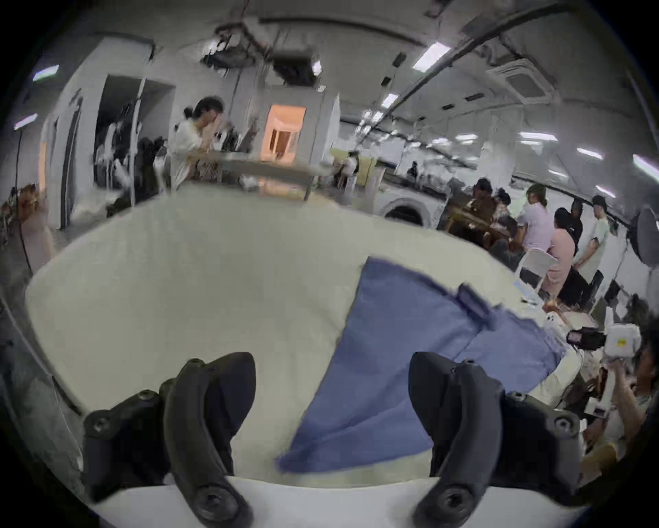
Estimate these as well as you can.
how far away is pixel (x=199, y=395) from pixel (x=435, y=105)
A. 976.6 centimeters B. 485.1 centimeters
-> A.
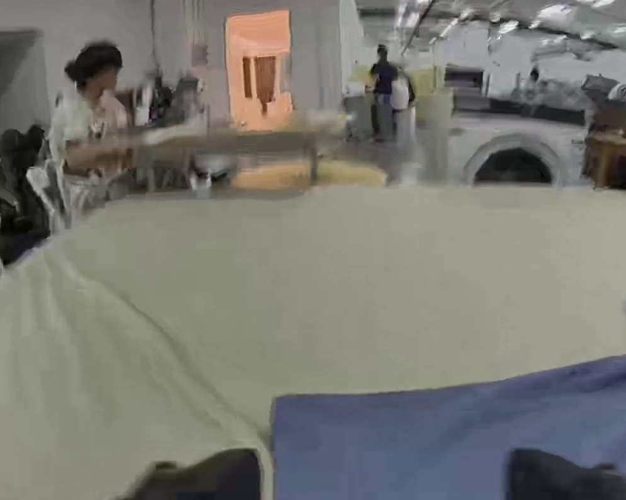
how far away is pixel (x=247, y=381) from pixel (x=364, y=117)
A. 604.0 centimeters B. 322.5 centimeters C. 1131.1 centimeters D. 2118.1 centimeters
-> A.
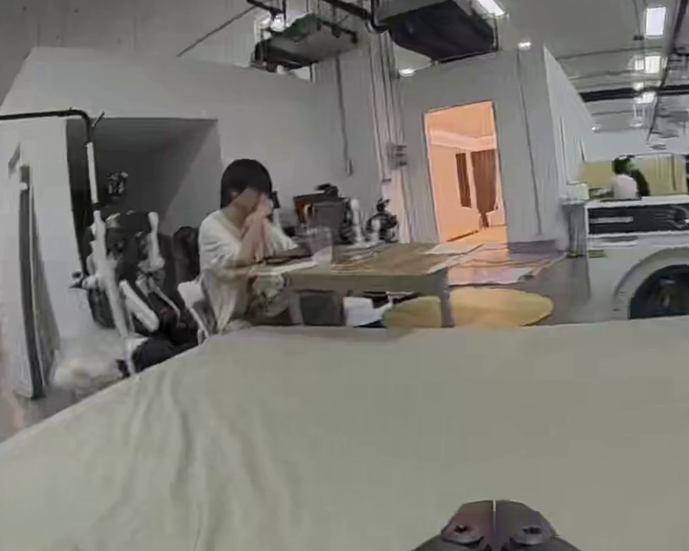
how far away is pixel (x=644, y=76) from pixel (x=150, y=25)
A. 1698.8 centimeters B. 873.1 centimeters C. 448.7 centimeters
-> B.
